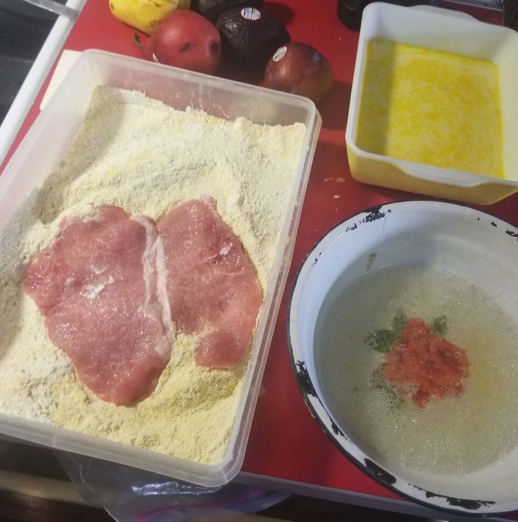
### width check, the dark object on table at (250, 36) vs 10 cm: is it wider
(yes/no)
no

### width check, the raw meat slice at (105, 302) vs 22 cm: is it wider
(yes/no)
no

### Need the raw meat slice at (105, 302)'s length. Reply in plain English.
Maybe 15.8 cm.

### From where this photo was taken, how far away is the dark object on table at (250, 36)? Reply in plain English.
Looks like 74.6 cm.

